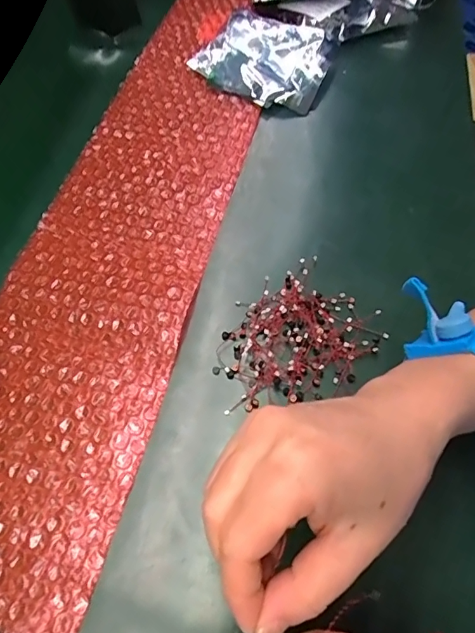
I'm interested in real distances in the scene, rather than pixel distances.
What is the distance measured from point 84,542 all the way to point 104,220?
0.23m

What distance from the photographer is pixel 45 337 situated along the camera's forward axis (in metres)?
0.29

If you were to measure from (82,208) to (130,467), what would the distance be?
0.21m

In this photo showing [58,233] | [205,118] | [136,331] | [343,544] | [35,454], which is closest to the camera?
[343,544]

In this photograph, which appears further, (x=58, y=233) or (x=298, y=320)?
(x=58, y=233)

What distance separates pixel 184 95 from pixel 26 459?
0.34 metres

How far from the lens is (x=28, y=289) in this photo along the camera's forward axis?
304 mm

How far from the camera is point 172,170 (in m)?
0.36

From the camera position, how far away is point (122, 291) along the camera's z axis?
298 mm

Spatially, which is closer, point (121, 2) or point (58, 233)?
point (58, 233)

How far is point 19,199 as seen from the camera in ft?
1.19

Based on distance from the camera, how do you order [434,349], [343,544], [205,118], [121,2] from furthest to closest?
[121,2] → [205,118] → [434,349] → [343,544]

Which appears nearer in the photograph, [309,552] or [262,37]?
[309,552]

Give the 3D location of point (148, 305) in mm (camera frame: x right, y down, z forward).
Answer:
(-61, -8, 291)

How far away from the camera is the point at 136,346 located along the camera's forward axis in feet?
0.92

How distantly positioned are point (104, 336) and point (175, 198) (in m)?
0.13

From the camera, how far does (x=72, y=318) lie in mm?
292

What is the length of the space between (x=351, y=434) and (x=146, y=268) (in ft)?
0.70

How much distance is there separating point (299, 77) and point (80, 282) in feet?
0.89

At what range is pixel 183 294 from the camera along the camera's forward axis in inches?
11.60

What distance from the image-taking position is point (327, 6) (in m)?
0.45

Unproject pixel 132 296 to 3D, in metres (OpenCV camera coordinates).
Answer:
(-0.072, -0.014, 0.295)

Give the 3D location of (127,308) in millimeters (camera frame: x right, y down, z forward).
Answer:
(-74, -5, 291)
